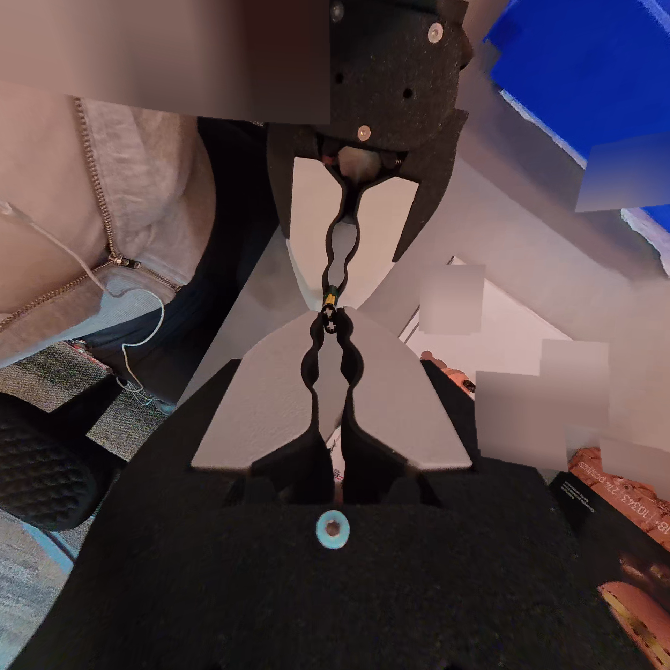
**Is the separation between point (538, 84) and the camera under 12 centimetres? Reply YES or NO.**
NO

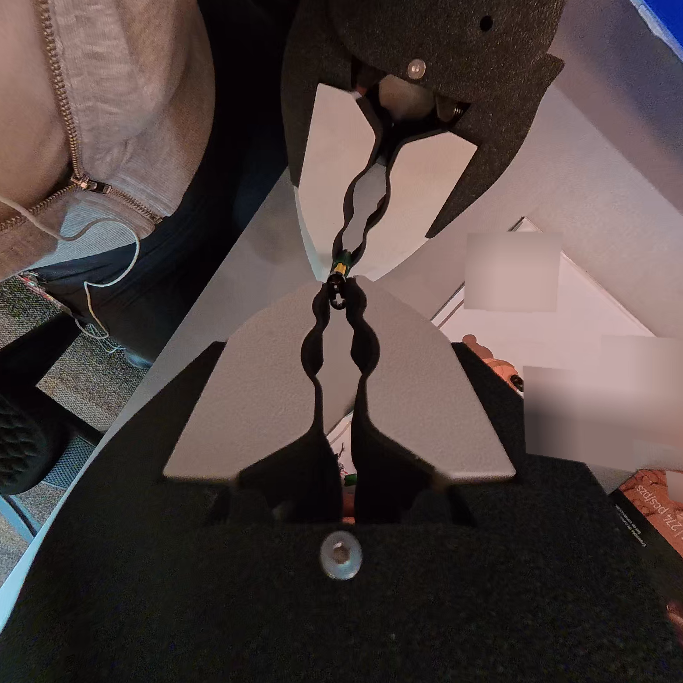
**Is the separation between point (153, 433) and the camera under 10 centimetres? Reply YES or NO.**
YES

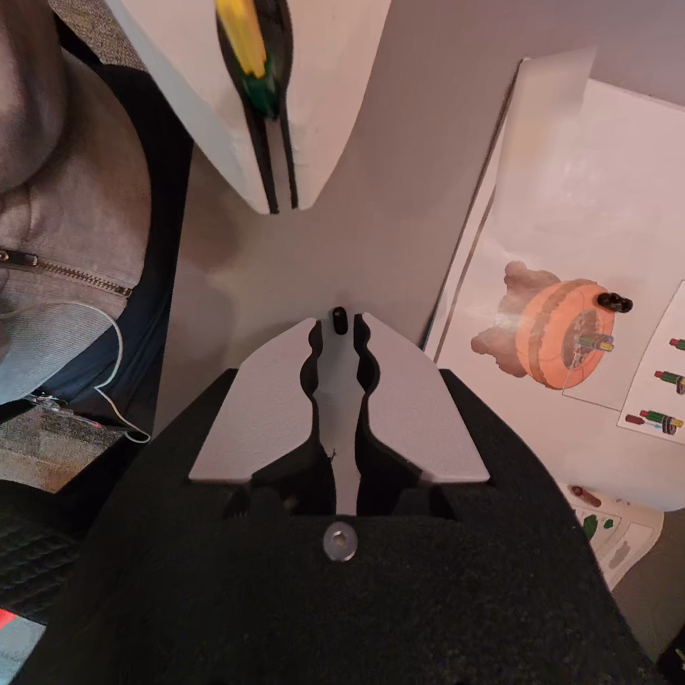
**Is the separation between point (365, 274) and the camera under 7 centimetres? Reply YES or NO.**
NO

